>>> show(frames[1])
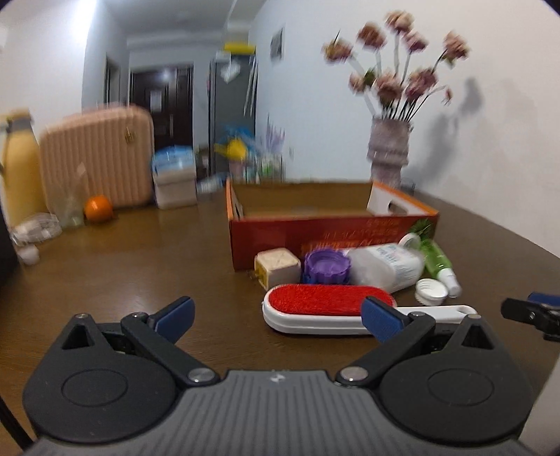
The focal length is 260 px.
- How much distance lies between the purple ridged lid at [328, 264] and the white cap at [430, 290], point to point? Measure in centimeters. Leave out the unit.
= 13.3
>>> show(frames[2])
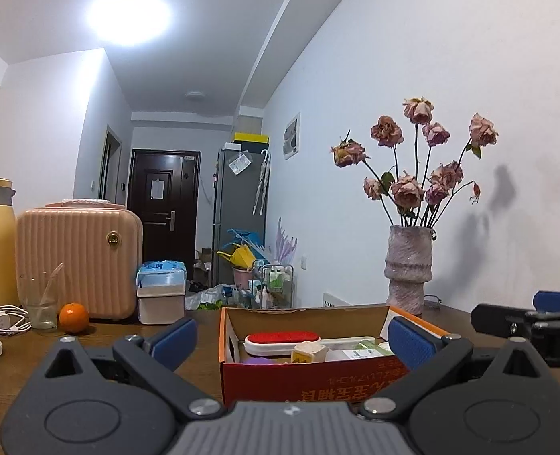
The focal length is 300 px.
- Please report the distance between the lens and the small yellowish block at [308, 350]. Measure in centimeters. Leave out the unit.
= 41.9
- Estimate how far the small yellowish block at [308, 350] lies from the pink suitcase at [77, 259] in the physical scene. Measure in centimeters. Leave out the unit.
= 48.2
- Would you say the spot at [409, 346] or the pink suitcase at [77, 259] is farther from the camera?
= pink suitcase at [77, 259]
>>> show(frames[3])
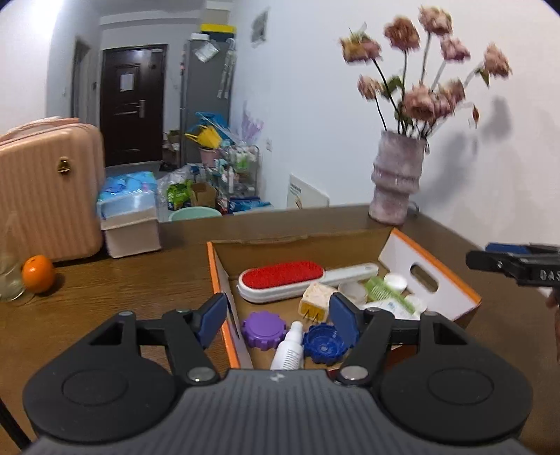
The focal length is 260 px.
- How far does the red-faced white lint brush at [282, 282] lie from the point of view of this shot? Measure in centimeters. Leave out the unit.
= 35.6
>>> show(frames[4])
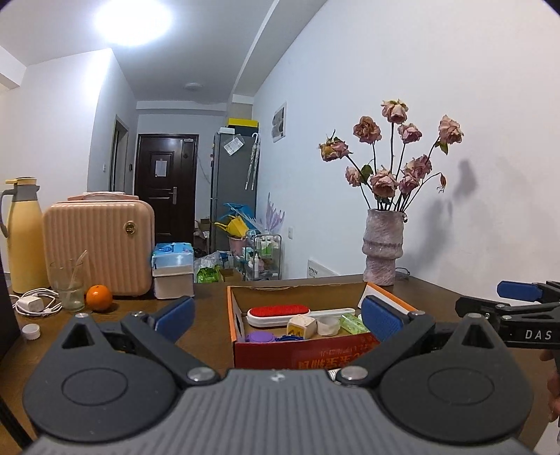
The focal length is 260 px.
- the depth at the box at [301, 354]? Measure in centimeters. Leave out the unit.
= 33.2
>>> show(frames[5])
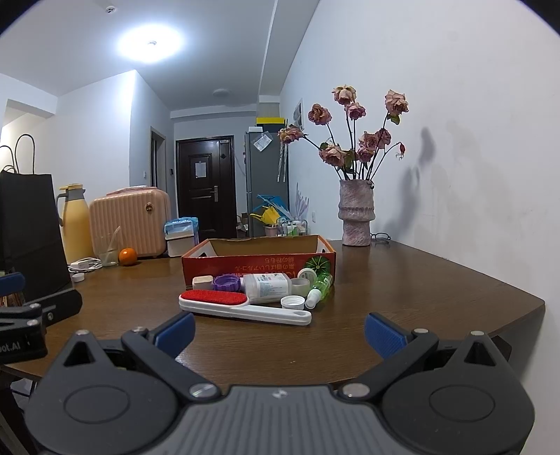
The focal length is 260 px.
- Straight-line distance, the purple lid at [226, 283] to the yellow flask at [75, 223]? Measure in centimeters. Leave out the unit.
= 72.8
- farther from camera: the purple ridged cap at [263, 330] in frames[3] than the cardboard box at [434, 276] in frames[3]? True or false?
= false
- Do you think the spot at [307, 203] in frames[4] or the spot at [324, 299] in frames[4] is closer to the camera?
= spot at [324, 299] in frames[4]
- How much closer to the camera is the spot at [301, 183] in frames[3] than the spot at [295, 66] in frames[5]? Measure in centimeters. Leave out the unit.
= 90.8
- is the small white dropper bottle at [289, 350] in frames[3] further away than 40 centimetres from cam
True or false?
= false
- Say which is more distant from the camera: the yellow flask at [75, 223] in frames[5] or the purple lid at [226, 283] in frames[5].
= yellow flask
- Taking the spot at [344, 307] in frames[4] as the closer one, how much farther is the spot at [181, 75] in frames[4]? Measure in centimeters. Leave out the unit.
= 249.2
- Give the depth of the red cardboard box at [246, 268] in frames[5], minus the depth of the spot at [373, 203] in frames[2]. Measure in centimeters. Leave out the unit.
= -79.8
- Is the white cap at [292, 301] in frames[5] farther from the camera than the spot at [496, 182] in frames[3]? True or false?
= false
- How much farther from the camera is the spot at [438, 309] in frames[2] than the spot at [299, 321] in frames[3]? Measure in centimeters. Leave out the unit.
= 45.6
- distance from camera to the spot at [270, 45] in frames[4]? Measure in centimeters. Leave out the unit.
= 216.3
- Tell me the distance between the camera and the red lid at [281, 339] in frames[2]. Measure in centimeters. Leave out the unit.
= 47.4
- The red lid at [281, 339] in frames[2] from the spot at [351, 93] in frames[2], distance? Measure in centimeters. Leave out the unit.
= 149.1
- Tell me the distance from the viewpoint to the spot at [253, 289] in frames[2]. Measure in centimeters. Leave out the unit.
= 250.9
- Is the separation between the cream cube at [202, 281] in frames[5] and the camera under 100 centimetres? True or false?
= true
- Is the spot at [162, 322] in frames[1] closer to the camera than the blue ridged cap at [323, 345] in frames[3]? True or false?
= true
